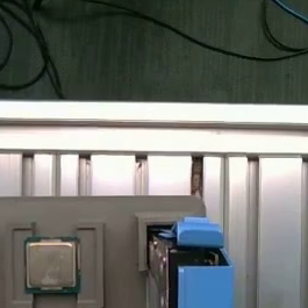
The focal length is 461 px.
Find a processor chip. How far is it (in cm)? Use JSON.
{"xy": [51, 266], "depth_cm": 30.5}
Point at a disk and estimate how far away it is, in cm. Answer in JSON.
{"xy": [190, 299], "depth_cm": 16.7}
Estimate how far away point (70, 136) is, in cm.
32.6
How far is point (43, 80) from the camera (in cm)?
114.9
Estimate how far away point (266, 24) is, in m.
1.161
